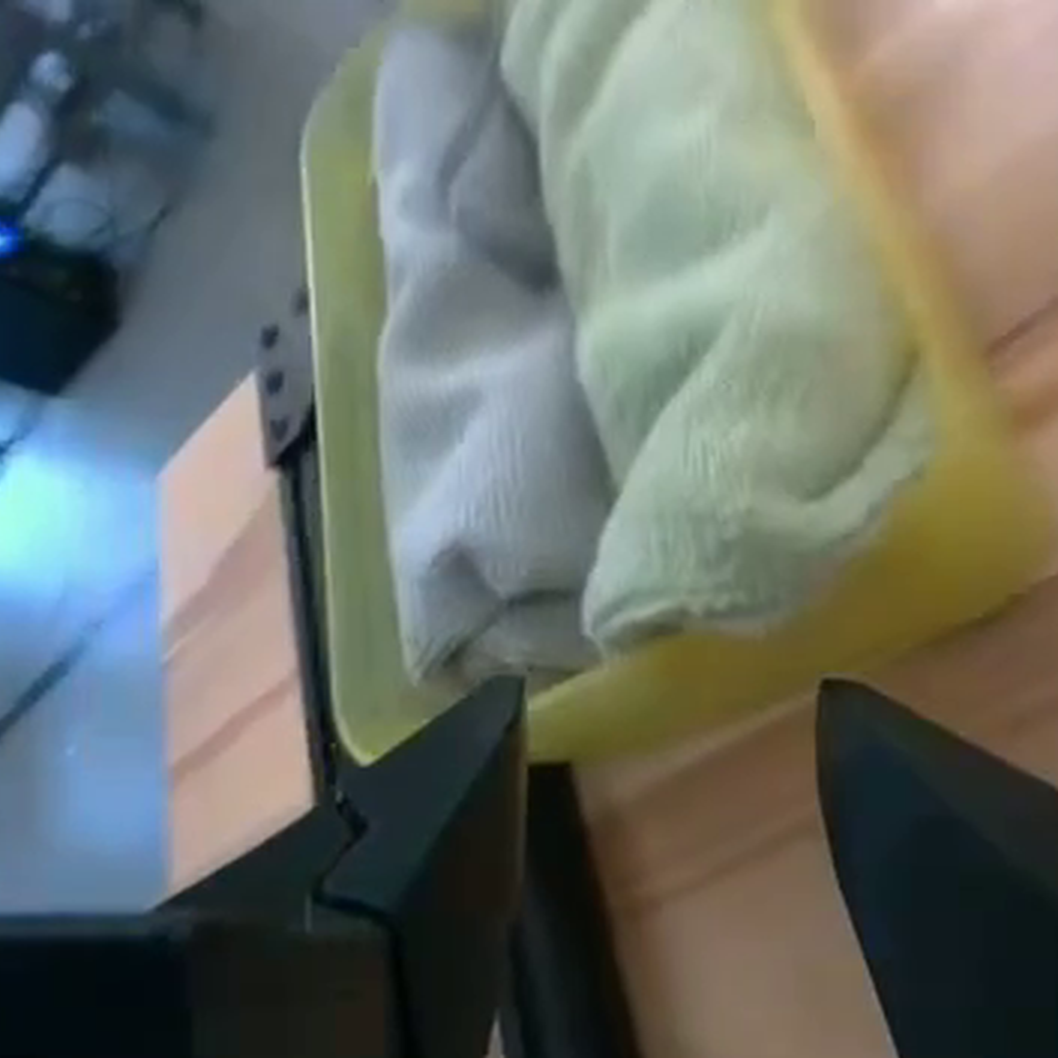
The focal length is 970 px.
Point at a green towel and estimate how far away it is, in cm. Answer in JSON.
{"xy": [759, 406], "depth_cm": 13.2}
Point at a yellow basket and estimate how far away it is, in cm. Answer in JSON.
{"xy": [957, 555], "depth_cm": 15.4}
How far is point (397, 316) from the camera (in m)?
0.20
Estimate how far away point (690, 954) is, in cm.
20.1
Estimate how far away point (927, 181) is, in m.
0.20
